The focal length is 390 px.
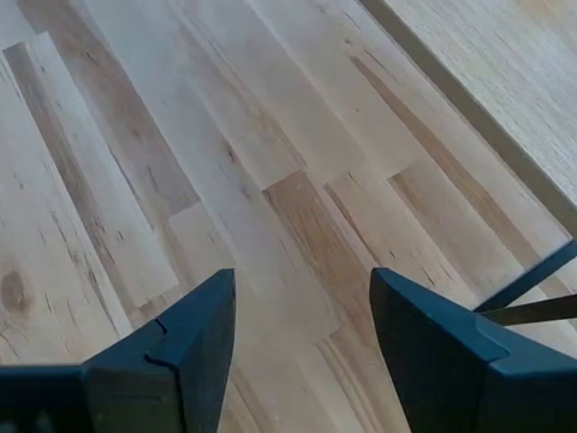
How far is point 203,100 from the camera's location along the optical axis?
33.3 centimetres

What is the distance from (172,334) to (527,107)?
0.169 metres

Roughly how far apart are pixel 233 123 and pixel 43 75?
180 millimetres

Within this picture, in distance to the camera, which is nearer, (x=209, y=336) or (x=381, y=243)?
(x=209, y=336)

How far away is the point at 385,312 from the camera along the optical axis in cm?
9.6

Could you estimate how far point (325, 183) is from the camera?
310 millimetres

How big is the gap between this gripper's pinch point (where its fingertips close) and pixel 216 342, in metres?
0.037

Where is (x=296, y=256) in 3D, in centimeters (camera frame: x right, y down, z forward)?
(0.6, 3.0, 29.0)

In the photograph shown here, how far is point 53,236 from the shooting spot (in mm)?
289

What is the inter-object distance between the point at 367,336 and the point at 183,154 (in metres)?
0.199

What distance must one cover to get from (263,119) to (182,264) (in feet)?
0.449

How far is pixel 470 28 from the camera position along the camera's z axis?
179 millimetres

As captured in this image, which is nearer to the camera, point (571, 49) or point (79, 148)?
point (571, 49)

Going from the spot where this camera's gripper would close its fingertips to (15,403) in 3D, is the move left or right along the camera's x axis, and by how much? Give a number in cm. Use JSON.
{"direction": "left", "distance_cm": 3.1}

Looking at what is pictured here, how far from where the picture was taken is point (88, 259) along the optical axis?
0.932 feet

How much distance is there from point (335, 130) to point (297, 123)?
0.107ft

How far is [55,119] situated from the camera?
323mm

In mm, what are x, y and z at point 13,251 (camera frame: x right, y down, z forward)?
(-208, 27, 284)

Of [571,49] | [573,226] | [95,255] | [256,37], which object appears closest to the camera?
[573,226]

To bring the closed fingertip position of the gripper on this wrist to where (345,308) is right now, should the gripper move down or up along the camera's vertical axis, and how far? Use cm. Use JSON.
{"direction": "down", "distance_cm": 4.6}

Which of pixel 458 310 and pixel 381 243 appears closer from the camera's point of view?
pixel 458 310

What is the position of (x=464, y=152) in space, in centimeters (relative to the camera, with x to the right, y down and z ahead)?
(14.4, -5.3, 32.3)

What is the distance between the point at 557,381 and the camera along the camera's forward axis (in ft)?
0.156

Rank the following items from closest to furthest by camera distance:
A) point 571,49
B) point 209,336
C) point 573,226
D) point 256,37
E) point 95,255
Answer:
point 209,336 → point 573,226 → point 571,49 → point 95,255 → point 256,37

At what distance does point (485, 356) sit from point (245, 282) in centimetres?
23.1

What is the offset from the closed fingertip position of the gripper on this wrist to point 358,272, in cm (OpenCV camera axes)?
(4.5, 2.2, 17.9)

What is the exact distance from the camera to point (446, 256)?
29.4 centimetres
